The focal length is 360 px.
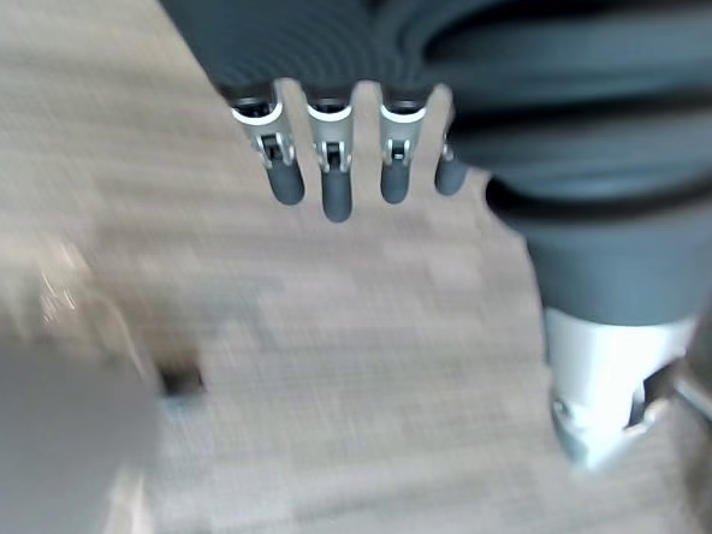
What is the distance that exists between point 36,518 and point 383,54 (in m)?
0.34

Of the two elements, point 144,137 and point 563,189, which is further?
point 144,137

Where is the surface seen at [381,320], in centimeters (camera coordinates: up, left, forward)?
(-9.0, -4.5, 60.9)

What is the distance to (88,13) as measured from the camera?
573 mm

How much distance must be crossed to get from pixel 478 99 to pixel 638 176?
0.118 feet

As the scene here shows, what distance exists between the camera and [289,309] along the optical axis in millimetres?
565

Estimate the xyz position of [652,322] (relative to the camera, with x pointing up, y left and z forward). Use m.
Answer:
(-0.017, -0.092, 0.108)

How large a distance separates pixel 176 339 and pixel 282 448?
212 mm

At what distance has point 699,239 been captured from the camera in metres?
0.08

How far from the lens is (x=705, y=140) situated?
0.203 ft

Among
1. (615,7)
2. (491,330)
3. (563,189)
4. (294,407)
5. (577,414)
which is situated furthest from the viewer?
(491,330)

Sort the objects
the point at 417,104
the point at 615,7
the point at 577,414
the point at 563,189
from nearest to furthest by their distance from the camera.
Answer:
the point at 615,7
the point at 563,189
the point at 417,104
the point at 577,414

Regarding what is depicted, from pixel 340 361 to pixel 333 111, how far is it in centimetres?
49.0

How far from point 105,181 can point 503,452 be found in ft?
2.51

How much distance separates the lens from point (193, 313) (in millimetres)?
524

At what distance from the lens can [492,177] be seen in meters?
0.09

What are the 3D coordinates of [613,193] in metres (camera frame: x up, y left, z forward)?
(0.015, -0.054, 0.073)

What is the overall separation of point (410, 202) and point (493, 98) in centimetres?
62.5

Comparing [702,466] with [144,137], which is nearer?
[144,137]

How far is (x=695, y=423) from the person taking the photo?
0.80 metres

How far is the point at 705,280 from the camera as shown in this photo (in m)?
0.10

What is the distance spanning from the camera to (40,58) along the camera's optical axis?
540mm

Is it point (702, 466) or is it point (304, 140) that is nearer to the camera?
point (304, 140)
